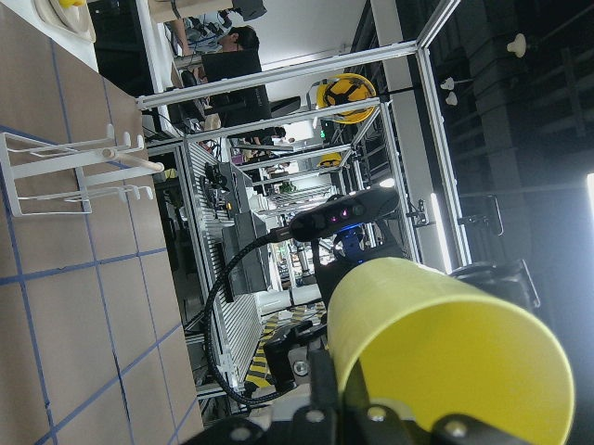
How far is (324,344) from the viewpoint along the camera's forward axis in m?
0.256

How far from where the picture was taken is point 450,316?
0.200 meters

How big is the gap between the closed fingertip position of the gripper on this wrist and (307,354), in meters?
0.013

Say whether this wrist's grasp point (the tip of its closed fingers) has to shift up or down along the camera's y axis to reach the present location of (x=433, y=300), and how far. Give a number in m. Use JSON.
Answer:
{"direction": "up", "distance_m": 0.031}

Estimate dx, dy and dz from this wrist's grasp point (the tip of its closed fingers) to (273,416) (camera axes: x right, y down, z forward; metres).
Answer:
(-0.019, -0.006, -0.046)

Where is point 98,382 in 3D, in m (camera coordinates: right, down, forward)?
(-0.384, 0.306, 0.814)

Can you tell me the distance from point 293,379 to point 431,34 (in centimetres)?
124.2

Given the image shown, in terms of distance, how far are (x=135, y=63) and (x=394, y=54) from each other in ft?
3.676

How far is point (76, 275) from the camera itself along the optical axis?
80.9cm

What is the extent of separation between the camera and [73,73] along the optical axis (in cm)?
95.7

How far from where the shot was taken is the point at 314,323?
0.922 ft

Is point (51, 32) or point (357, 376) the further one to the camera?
point (51, 32)

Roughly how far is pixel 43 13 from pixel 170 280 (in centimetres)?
77.5

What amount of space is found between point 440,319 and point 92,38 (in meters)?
1.295

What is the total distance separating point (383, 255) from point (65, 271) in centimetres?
66.7

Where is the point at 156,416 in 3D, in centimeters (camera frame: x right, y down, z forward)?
(-35.2, 47.6, 104.4)

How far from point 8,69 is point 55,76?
0.159m

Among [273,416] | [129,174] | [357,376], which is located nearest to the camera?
[273,416]

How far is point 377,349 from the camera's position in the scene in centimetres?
22.0

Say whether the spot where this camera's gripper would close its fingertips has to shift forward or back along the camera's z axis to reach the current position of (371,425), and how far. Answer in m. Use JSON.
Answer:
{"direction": "back", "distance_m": 0.054}

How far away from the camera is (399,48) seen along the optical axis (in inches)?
52.14

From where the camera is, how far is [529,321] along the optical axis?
0.169 meters

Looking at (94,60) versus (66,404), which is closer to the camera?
(66,404)

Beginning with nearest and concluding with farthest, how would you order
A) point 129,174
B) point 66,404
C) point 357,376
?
1. point 357,376
2. point 66,404
3. point 129,174

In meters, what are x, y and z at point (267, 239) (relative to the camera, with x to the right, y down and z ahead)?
(-0.028, 0.015, 0.366)

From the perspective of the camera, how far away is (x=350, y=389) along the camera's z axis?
128mm

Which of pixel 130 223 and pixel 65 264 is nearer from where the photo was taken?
pixel 65 264
